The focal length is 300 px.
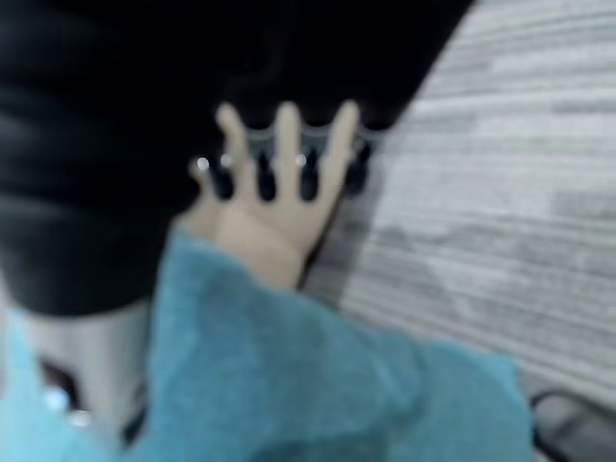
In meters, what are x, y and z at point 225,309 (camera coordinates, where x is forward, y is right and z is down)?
(0.149, -0.033, 0.031)

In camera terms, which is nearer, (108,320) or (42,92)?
(42,92)

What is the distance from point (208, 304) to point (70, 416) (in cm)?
6.8

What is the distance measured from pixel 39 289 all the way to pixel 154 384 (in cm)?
7.3

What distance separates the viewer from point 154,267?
0.078 metres

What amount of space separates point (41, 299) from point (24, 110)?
0.043 metres

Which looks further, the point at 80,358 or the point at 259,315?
the point at 259,315

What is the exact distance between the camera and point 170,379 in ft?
0.419

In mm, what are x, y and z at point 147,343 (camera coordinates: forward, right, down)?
(87, -42, 28)

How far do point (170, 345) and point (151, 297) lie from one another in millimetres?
61

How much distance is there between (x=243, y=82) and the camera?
0.063 meters

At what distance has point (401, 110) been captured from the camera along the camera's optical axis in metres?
0.078

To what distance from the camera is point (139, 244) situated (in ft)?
0.234

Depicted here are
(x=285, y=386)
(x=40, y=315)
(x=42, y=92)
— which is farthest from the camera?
(x=285, y=386)

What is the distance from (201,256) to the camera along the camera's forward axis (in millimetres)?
159

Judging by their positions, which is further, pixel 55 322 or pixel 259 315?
pixel 259 315

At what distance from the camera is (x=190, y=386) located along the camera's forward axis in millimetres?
129

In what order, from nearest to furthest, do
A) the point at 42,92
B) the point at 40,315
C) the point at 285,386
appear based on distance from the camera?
the point at 42,92, the point at 40,315, the point at 285,386

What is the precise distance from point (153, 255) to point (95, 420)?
53 millimetres

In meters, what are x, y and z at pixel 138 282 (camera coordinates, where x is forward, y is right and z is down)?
(0.077, -0.039, 0.009)

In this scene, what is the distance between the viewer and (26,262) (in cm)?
6.5

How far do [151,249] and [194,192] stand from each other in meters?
0.017

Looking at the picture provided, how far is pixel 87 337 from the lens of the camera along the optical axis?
75 mm
